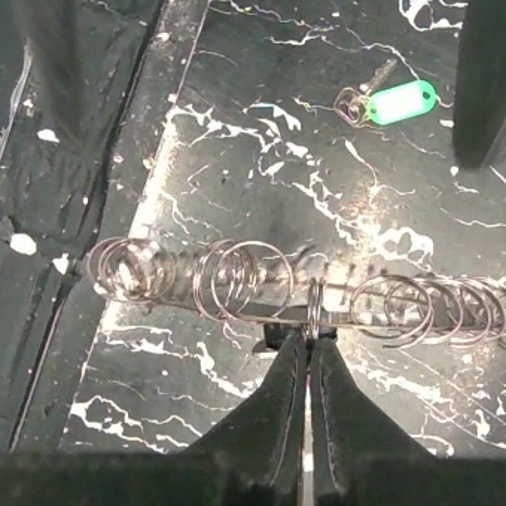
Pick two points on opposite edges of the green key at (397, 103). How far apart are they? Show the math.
Real size ≈ 5.0 cm
Edges: (367, 113), (436, 92)
Apparent size = √((436 − 367)² + (113 − 92)²) = 72 px
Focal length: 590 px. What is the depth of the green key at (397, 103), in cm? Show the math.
Depth = focal length × real size ÷ apparent size = 590 × 5.0 ÷ 72 = 41.0 cm
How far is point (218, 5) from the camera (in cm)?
38.6
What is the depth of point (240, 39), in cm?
38.9
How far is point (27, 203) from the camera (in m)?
0.394
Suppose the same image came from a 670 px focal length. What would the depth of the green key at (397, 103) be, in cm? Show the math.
Depth = focal length × real size ÷ apparent size = 670 × 5.0 ÷ 72 = 46.5 cm
